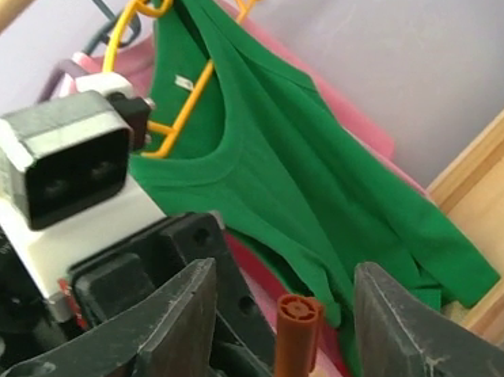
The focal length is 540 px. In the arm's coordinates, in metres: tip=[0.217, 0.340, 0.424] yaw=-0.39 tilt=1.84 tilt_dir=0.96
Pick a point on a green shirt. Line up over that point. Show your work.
Green shirt: at (261, 155)
Spot straight below the gripper: (303, 291)
Error right in the picture: about -0.097 m
Error up in the picture: about 0.343 m
Picture right, in the arm's axes = (cos(yaw), sin(yaw)) = (cos(-0.39), sin(-0.39)) = (0.925, -0.380)
Picture up, in the arm's axes = (-sin(yaw), cos(yaw)) = (0.380, 0.925)
Move = error right * picture right + error up * picture up = -0.097 * (0.925, -0.380) + 0.343 * (0.380, 0.925) = (0.041, 0.354) m
Goal = tip + move = (0.217, 0.340) + (0.041, 0.354) = (0.258, 0.694) m
Distance to move = sqrt(0.041^2 + 0.354^2) = 0.356 m
Lined up to begin with (within 0.02 m)? 0.356 >= 0.02, so no
